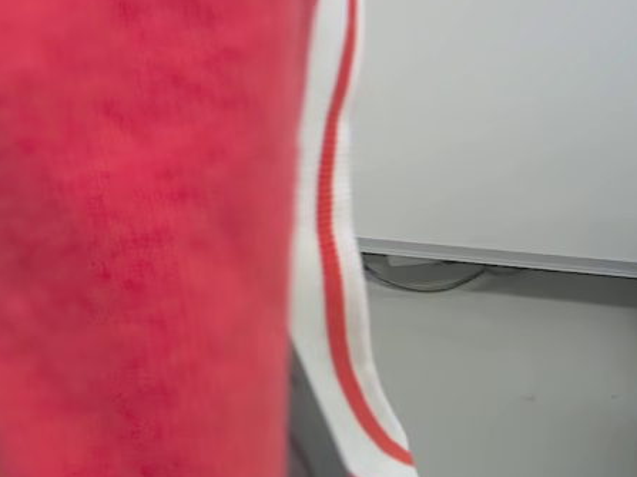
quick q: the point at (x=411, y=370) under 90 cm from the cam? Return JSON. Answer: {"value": true}
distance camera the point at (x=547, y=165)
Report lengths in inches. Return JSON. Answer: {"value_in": 27.9}
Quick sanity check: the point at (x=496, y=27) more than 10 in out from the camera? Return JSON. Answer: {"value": true}
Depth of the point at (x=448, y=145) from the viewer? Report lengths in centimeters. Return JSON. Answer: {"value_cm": 71.0}
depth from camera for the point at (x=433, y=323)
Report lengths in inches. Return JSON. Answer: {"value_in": 31.7}
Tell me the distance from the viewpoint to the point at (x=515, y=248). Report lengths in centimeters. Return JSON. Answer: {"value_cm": 77.9}
